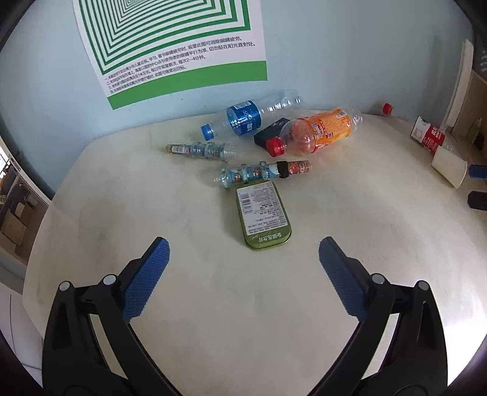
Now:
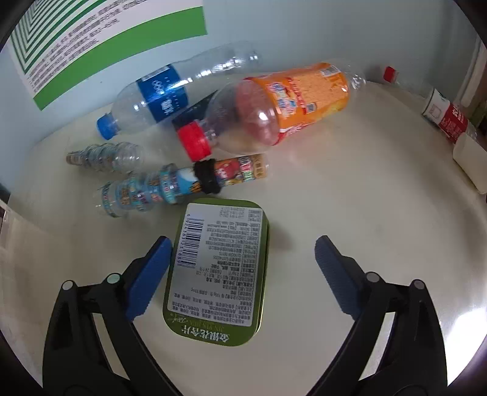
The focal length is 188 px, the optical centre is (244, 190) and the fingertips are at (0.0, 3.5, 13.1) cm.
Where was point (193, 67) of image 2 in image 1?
[264, 104]
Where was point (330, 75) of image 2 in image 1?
[341, 117]
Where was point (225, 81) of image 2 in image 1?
[282, 114]
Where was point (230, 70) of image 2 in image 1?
[285, 109]
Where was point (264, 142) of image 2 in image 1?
[306, 151]
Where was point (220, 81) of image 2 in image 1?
[279, 114]
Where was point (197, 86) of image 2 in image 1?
[266, 116]
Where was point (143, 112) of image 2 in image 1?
[235, 127]
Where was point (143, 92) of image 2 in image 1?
[237, 115]
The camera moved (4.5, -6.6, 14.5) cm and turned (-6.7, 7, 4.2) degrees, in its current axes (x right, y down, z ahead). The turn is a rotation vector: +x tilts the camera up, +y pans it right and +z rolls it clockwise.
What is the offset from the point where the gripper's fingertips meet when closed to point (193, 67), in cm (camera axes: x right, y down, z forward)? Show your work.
Same point in image 1: (264, 104)
Lens distortion: too large to triangulate
Depth ≈ 18.2 cm
Right of the camera ≈ -6.1 cm
Down from the camera ≈ -14.7 cm
From the fingertips = (right, down, depth) - fingertips = (-6.1, -14.7, 18.2) - (0.0, 3.5, 13.1) = (-6.1, -18.2, 5.1) cm
If I closed now, would that point be between the fingertips? no
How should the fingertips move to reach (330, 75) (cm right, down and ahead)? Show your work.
Same point in image 1: (341, 117)
Lens distortion: too large to triangulate
Depth ≈ 13.8 cm
Right of the camera ≈ 8.1 cm
Down from the camera ≈ -10.8 cm
From the fingertips = (right, down, depth) - fingertips = (8.1, -10.8, 13.8) - (0.0, 3.5, 13.1) = (8.1, -14.3, 0.7) cm
If I closed now, would that point be between the fingertips? no
